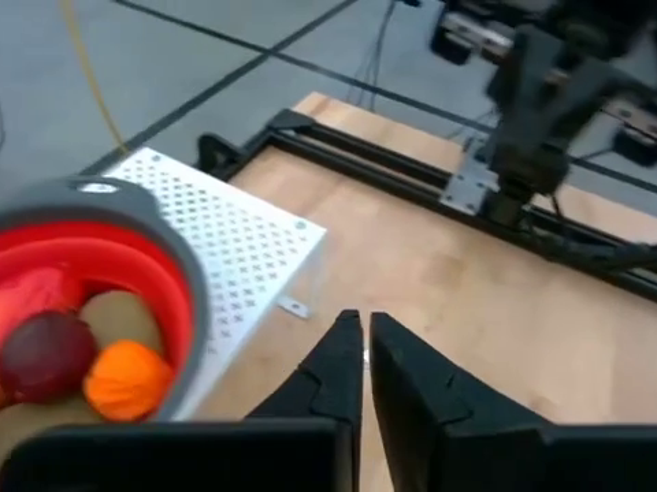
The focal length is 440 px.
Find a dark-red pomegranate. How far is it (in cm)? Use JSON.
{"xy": [48, 353], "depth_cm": 22.3}
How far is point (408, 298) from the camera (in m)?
0.53
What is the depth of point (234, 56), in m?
2.79
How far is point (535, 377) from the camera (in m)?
0.47
